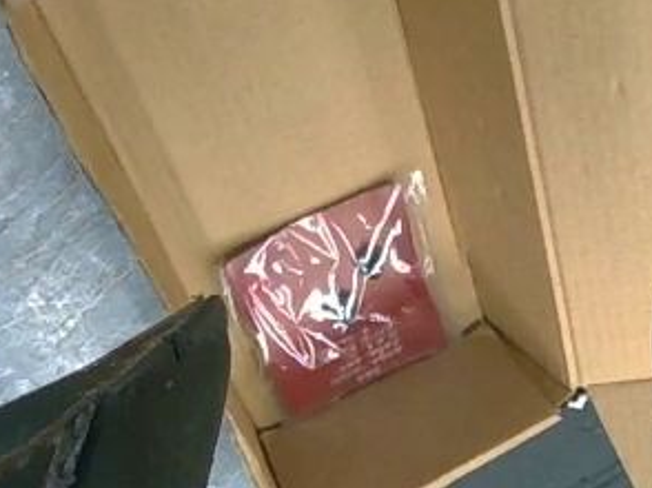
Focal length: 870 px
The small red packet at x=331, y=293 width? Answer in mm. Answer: 61 mm
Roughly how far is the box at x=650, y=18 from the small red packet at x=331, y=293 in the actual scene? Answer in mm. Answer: 138 mm
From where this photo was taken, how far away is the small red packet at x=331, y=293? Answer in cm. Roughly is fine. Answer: Its depth is about 28 cm.
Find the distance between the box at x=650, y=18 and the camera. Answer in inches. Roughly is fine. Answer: The depth is 8 in.
